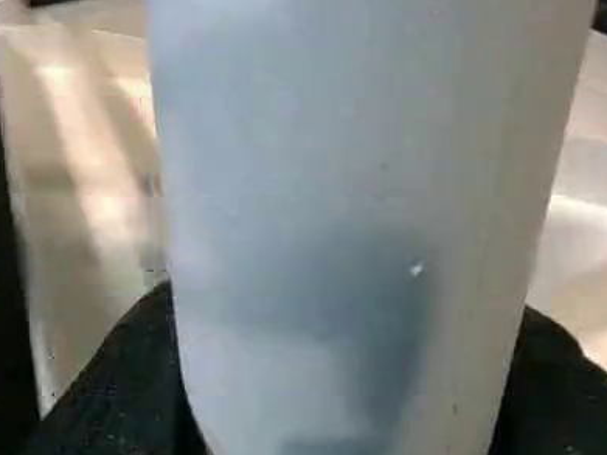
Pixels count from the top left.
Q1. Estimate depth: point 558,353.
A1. 7.5cm.

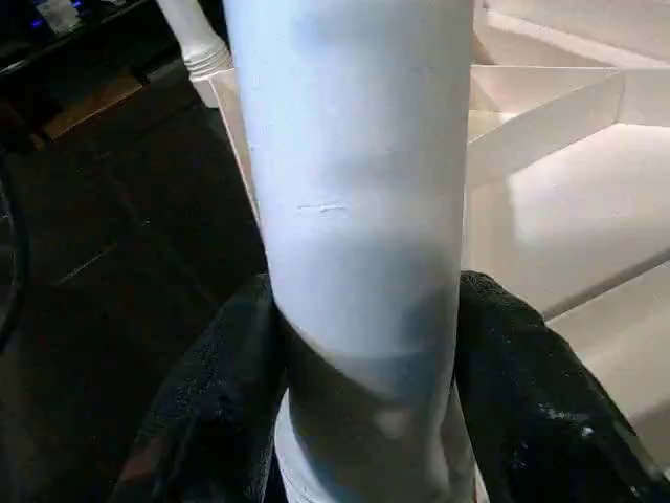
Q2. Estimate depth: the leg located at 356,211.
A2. 6.6cm.

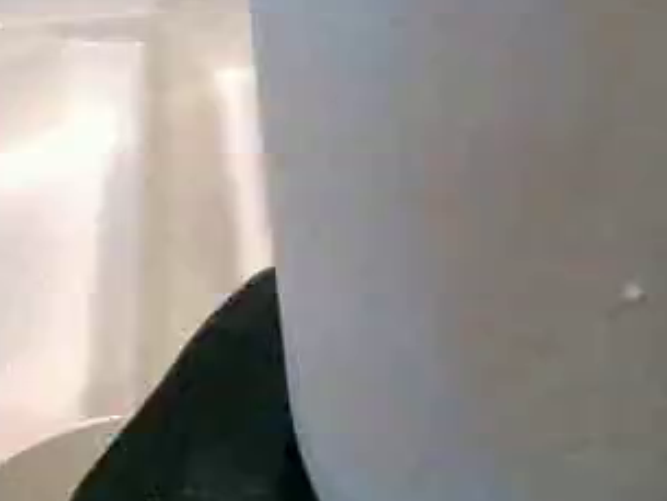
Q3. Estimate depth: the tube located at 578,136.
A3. 4.9cm.

